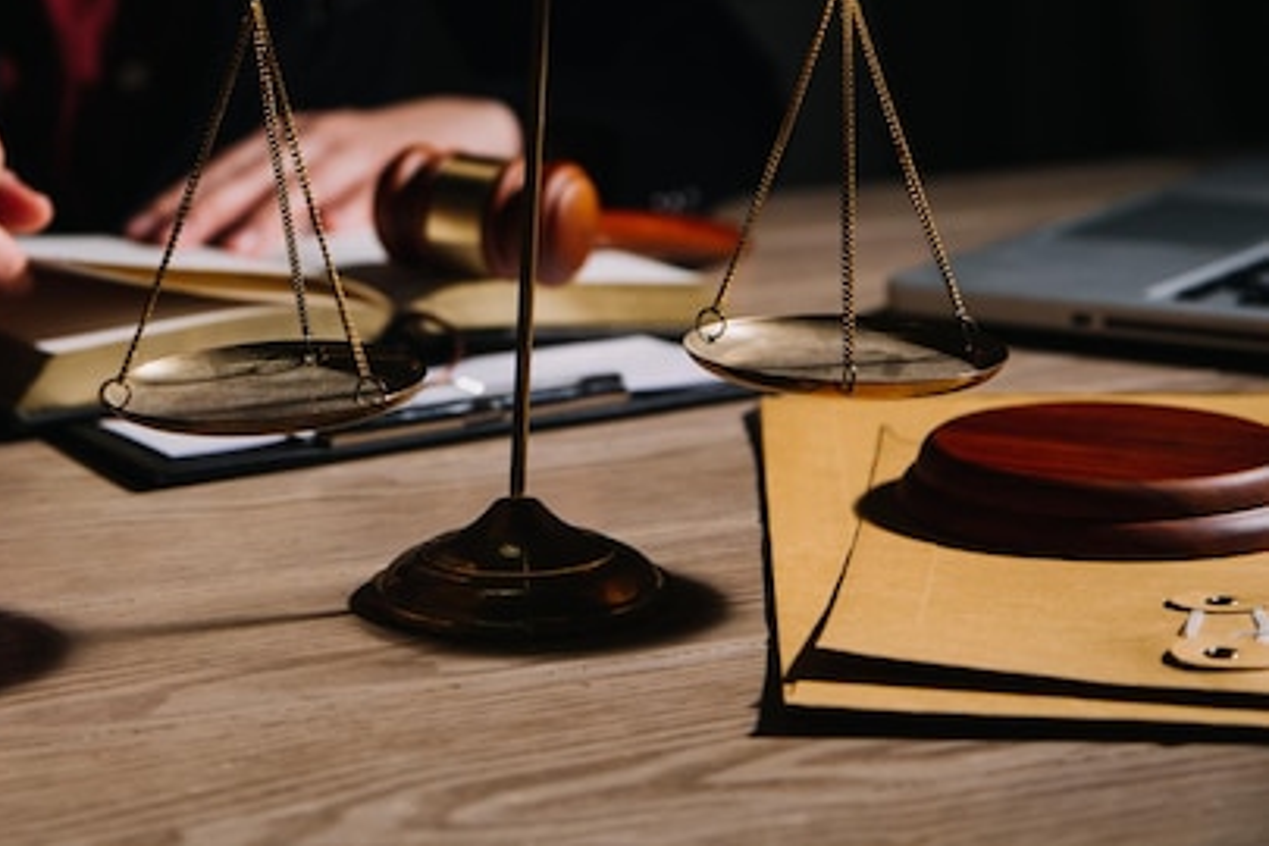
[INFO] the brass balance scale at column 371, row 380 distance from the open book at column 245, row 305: 28 centimeters
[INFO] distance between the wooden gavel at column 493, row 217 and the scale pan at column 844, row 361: 31 centimeters
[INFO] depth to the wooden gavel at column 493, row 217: 137 centimeters
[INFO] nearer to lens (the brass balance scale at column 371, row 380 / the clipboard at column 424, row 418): the brass balance scale
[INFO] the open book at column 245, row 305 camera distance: 133 centimeters
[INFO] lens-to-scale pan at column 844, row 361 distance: 108 centimeters
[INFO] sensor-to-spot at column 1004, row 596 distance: 104 centimeters
